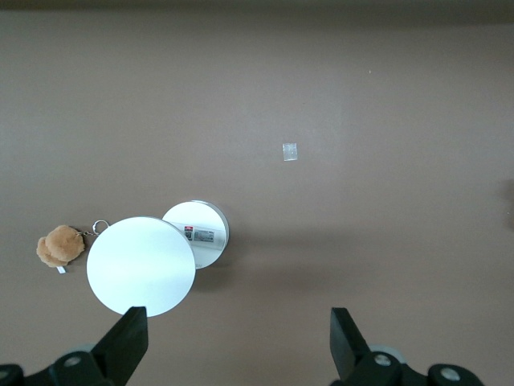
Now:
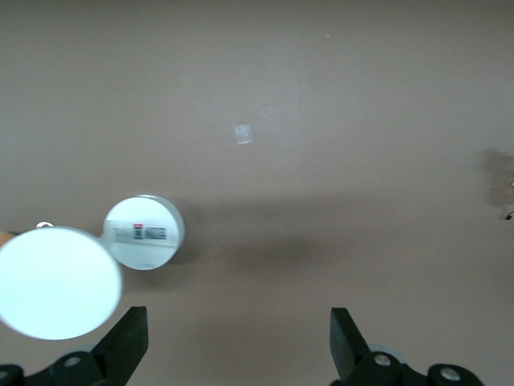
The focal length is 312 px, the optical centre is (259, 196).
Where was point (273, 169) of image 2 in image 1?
[314, 185]
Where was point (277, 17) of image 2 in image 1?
[327, 53]
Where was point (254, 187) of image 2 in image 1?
[296, 200]
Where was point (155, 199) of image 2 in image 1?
[207, 205]
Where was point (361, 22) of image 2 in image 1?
[400, 62]
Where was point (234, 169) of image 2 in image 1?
[279, 182]
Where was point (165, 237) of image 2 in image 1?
[212, 240]
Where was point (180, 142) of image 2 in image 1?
[232, 156]
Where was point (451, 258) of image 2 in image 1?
[472, 277]
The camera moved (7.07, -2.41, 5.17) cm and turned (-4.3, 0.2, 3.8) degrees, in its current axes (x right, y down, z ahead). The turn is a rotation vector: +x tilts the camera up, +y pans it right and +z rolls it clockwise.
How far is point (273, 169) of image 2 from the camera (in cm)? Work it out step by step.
In image 1: (314, 185)
Lens distortion: small
Without the rotation = (314, 185) rotated by (4.3, -0.2, -3.8) degrees = (312, 158)
Parallax in x = 312 - 273 = 39 px
Pixels from centre = 312 - 259 = 53 px
Depth = (focal length * move right - pixels from centre * move ahead) / parallax = (312 * 7.07 - 53 * 5.17) / 39 = (2205.84 - 274.01) / 39 = 1931.83 / 39 = 49.5 cm
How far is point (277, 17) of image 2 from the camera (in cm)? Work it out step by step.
In image 1: (327, 53)
Lens distortion: small
Without the rotation = (327, 53) rotated by (4.3, -0.2, -3.8) degrees = (318, 19)
Parallax in x = 318 - 277 = 41 px
Pixels from centre = 318 - 259 = 59 px
Depth = (focal length * move right - pixels from centre * move ahead) / parallax = (312 * 7.07 - 59 * 5.17) / 41 = (2205.84 - 305.03) / 41 = 1900.81 / 41 = 46.4 cm
